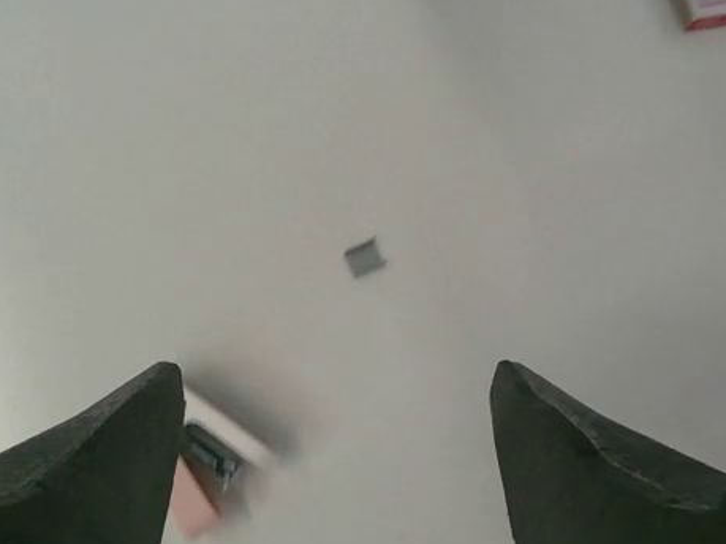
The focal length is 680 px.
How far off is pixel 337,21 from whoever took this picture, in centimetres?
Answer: It's 35.4 cm away.
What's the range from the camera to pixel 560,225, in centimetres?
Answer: Around 34.0 cm.
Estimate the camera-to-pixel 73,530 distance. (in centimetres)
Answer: Depth: 8.7 cm.
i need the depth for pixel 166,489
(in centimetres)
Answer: Pixel 166,489 sits about 13.3 cm away.
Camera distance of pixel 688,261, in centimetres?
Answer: Somewhere near 34.3 cm.
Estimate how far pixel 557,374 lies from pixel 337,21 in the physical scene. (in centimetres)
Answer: Roughly 20.8 cm in a straight line.
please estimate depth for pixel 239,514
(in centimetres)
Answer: It's 29.1 cm away.
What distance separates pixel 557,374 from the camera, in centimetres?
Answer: I'd estimate 32.1 cm.
